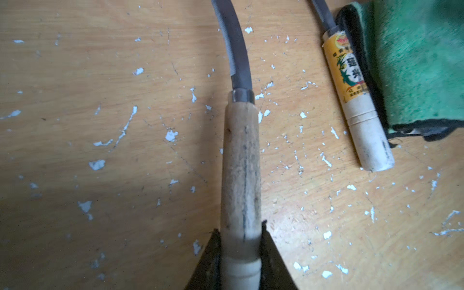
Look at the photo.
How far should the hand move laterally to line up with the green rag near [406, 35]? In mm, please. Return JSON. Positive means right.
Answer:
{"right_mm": 147}
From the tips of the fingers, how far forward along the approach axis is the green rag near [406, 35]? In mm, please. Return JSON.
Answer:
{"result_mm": 104}
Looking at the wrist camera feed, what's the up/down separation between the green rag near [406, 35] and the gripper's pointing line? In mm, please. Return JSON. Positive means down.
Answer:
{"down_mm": -106}
